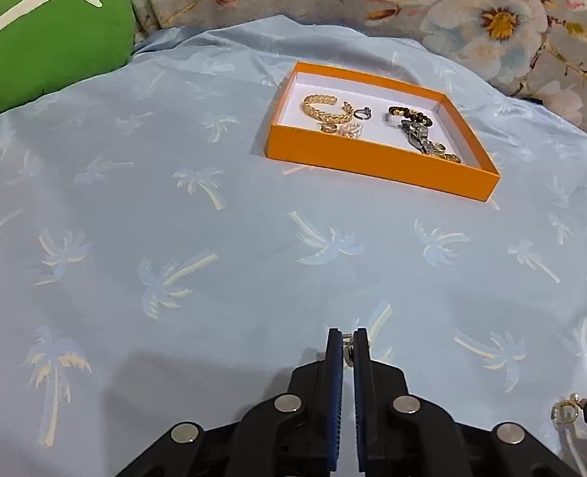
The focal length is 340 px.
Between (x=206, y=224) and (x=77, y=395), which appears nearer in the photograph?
(x=77, y=395)

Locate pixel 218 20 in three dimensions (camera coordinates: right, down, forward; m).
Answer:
(-0.141, -0.364, 0.472)

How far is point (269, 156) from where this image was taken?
0.881 ft

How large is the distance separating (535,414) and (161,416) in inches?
7.29

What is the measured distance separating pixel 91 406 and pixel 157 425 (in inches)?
1.30

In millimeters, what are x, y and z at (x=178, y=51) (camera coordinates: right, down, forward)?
(-186, -284, 438)

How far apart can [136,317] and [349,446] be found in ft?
0.376

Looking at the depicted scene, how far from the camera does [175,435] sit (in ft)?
0.217

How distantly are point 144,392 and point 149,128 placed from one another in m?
0.242

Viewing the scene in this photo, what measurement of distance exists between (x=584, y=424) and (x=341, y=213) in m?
0.216

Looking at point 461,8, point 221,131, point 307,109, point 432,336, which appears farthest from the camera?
point 461,8

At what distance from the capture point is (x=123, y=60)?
434 millimetres

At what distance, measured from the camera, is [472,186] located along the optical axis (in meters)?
0.266

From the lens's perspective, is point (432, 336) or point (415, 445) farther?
point (432, 336)

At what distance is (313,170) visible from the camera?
26.6cm

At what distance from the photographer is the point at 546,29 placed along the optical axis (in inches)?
14.48

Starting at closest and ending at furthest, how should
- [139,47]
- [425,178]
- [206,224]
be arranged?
[206,224] < [425,178] < [139,47]

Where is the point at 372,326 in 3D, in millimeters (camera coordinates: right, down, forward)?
(40, 45, 164)

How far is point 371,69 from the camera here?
16.76 inches

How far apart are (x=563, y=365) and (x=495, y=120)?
0.378 meters

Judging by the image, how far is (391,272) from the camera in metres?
0.194

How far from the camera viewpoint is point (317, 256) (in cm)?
19.6

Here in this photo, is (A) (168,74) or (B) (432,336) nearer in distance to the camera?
(B) (432,336)
